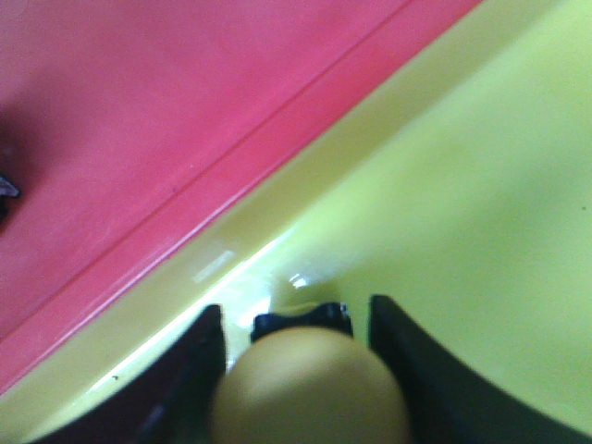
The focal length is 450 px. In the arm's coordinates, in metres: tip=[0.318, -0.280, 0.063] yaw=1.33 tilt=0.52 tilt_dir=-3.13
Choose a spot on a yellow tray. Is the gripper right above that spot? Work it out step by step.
Yellow tray: at (442, 199)
Where the gripper would land: (304, 336)
Error right in the image ~ 0.043 m
Error up in the image ~ 0.040 m
Image right, in the arm's axes = (cos(yaw), sin(yaw)) = (cos(1.33), sin(1.33)) = (0.238, 0.971)
Image up, in the arm's axes = (-sin(yaw), cos(yaw)) = (-0.971, 0.238)
Move = error right * image right + error up * image up = 0.043 * (0.238, 0.971) + 0.040 * (-0.971, 0.238) = (-0.029, 0.051) m
Goal = tip + move = (0.318, -0.280) + (-0.029, 0.051) = (0.289, -0.229) m
Length of the move = sqrt((-0.029)**2 + 0.051**2) = 0.059 m
Lined up (within 0.02 m)? 0.059 >= 0.02, so no
